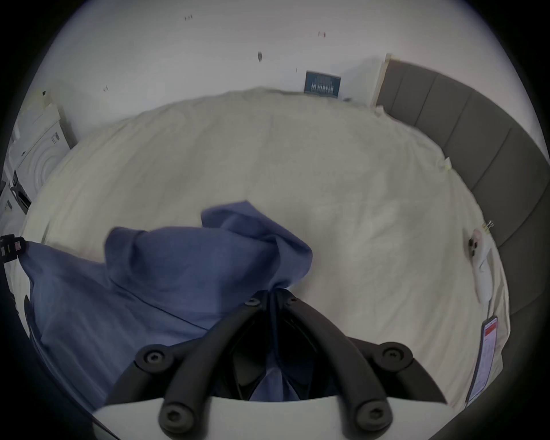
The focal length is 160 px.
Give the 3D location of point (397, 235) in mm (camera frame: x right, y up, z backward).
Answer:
(141, -18, -154)

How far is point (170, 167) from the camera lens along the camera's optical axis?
0.21m

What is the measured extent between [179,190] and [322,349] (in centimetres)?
20.9

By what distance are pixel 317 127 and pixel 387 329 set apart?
1.144ft

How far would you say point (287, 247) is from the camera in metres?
0.14

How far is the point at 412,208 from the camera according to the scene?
0.579ft

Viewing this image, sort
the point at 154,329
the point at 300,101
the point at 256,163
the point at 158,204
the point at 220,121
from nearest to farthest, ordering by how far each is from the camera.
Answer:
the point at 154,329 → the point at 158,204 → the point at 256,163 → the point at 220,121 → the point at 300,101

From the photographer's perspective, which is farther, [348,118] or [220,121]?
[348,118]

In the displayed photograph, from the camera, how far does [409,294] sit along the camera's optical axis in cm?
11.8

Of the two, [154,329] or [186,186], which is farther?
[186,186]

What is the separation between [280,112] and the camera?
0.34m

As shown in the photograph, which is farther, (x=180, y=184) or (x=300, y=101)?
(x=300, y=101)

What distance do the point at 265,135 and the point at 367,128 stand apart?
270 millimetres

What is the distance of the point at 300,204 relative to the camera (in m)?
0.17

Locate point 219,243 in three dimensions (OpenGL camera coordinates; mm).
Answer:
(-49, -20, -136)

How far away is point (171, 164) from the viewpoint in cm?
21.1

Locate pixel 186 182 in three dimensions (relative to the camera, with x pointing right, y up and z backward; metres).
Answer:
(-0.115, 0.050, -0.188)

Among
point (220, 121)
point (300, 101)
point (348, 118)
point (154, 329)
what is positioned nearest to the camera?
point (154, 329)

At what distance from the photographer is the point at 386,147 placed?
27.1 cm

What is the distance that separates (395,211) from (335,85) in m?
0.80

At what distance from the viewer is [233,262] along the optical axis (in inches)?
5.15

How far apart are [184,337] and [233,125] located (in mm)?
347

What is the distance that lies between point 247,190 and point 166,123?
1.270ft
